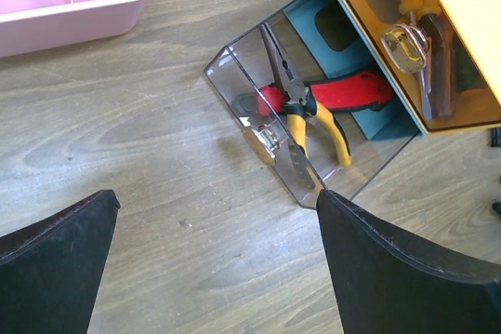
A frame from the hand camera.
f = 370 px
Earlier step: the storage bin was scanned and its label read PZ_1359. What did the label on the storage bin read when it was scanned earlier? PZ_1359
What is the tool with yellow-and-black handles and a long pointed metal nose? A pair of pliers
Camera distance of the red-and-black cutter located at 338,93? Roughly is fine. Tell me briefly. It's roughly 34 cm from the lens.
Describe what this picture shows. A gripper's two dark fingers are above a wood-look surface, with an open clear drawer of hand tools, a yellow-orange box and part of a pink container nearby.
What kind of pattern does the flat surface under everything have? Wood grain
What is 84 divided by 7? 12
